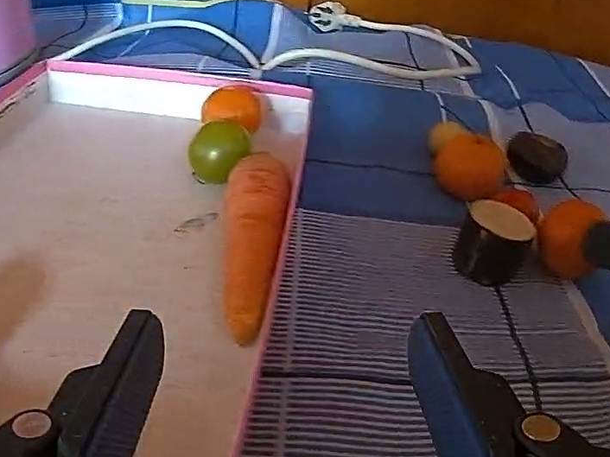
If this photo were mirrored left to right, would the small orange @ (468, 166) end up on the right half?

no

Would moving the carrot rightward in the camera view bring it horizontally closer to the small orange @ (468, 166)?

yes

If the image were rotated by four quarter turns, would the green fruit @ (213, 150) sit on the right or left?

left

